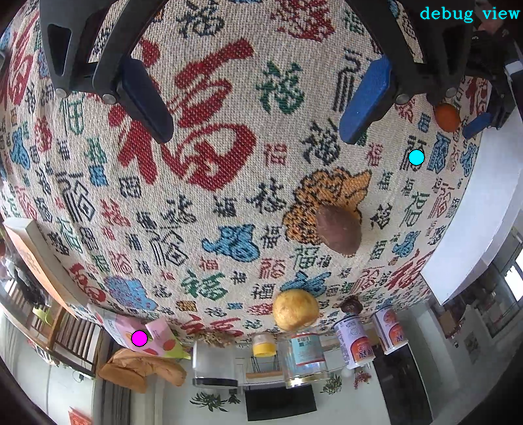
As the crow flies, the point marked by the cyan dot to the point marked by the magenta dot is 48.9 cm.
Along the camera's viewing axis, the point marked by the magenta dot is 24.9 cm out.
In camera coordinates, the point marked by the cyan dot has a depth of 16.9 cm.
